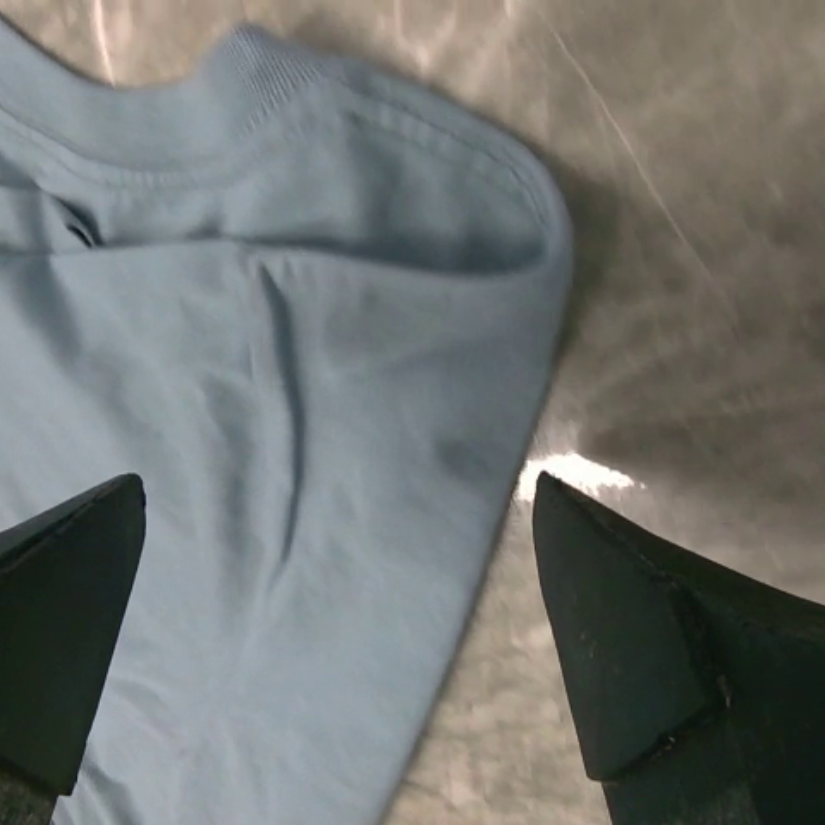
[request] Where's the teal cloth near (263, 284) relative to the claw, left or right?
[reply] left
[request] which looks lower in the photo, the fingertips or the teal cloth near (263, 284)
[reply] the fingertips
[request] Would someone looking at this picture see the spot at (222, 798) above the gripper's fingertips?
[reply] no
